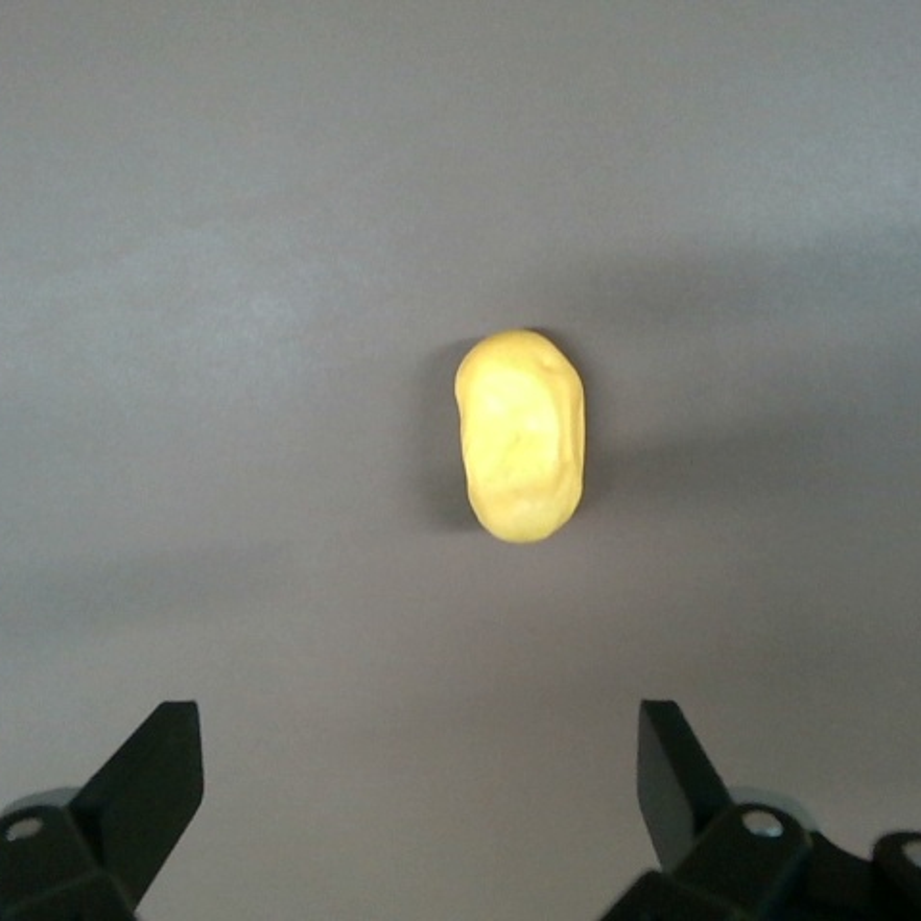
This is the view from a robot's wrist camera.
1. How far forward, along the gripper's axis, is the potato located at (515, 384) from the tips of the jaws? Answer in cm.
14.2 centimeters.
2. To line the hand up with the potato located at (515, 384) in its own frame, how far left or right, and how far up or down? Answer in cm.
2.9 centimeters right / 8.4 centimeters up.
